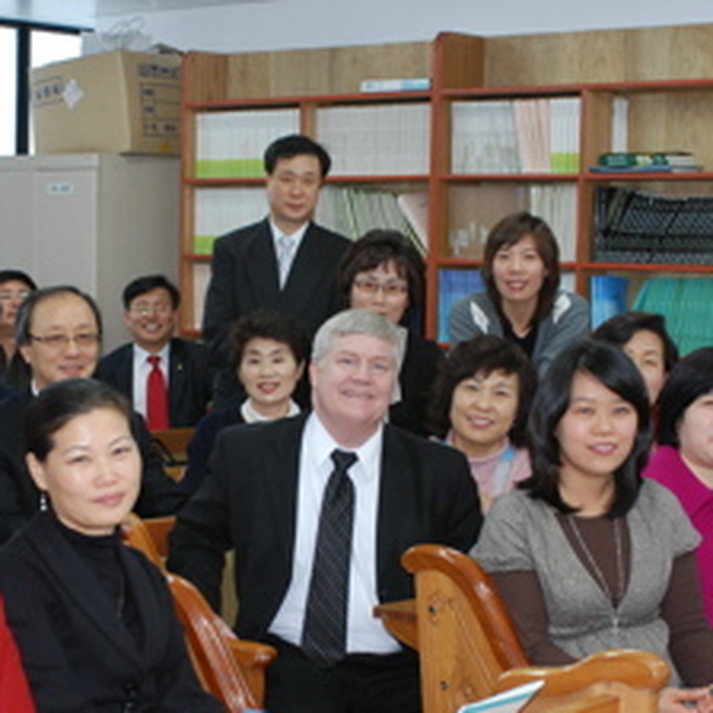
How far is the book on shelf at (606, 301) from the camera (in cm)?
782.8
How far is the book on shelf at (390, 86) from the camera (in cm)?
825.0
